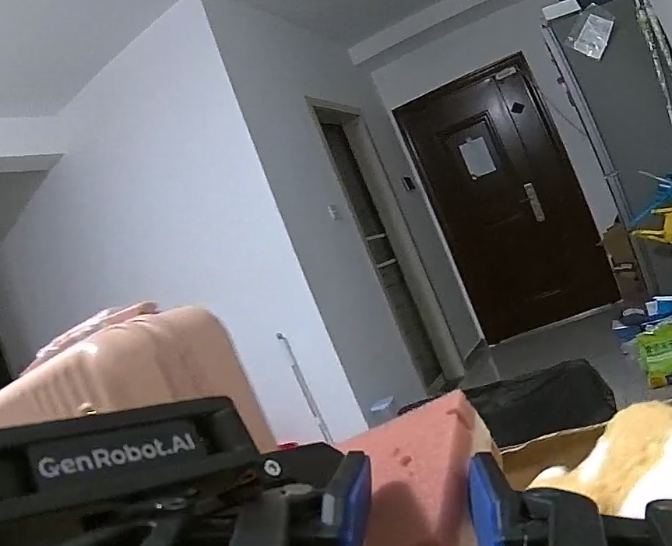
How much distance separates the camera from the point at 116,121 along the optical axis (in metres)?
3.131

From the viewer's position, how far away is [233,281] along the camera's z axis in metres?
2.904

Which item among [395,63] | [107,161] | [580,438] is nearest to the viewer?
[580,438]

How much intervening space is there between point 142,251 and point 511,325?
9.563ft

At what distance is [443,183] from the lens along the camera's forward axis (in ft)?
15.014

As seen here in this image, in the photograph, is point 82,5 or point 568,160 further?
point 568,160

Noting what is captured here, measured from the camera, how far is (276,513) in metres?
0.088

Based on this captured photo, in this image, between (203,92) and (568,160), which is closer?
(203,92)

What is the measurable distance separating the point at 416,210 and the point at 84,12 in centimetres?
279.0

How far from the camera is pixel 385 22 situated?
421.0 cm

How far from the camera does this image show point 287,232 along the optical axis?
2.748 m

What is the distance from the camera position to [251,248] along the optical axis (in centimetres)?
283.4

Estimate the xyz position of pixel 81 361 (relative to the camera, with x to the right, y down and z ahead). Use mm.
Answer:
(-180, 58, 377)

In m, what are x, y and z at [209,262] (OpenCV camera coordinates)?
(-0.651, -0.062, 2.947)

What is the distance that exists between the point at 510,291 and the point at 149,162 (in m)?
2.909

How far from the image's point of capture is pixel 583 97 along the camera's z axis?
2.496m

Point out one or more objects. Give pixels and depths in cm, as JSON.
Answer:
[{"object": "suitcase", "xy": [136, 368], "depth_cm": 38.7}, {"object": "yellow-and-white plush toy", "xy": [666, 469], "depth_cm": 16.6}]

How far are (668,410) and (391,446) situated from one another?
0.374 feet
